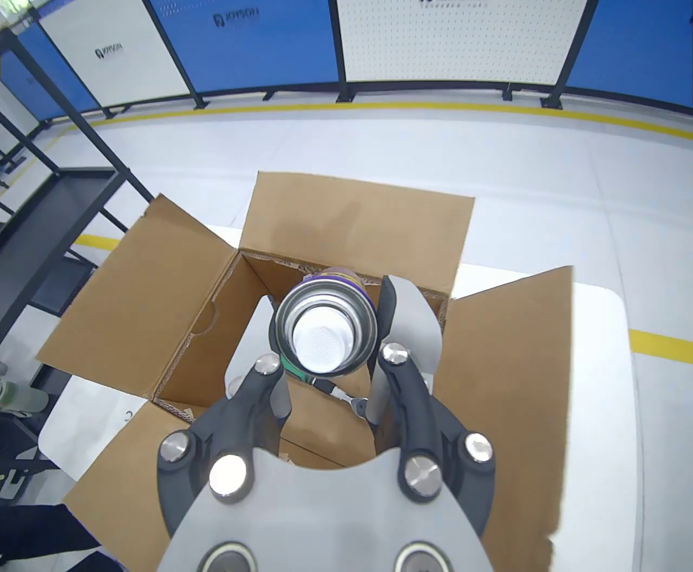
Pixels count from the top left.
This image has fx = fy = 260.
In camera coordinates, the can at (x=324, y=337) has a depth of 9.3 centimeters.
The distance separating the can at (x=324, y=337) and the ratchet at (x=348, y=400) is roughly 34.5 centimeters.
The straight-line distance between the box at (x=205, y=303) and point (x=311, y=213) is 18.9 centimeters.
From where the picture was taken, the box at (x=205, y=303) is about 35.8 centimeters away.
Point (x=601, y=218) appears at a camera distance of 124.6 centimeters.
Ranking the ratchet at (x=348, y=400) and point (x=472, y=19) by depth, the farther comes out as point (x=472, y=19).
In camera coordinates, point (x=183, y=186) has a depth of 183.7 centimeters.
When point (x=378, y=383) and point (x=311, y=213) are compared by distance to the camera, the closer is point (x=378, y=383).
